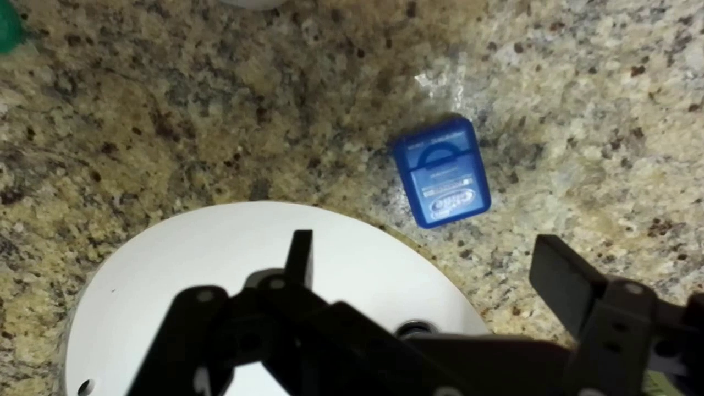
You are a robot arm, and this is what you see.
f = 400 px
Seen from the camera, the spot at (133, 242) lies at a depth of 0.243 m.
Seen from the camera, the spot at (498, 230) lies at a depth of 0.225 m.
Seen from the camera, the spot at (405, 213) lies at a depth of 0.225 m.
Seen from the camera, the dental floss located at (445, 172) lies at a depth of 0.198 m.
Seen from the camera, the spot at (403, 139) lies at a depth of 0.196 m.
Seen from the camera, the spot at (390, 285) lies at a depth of 0.386 m.
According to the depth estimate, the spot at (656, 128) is 0.201 m from the camera.
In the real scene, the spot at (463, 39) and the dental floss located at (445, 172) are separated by 0.064 m, point to point.
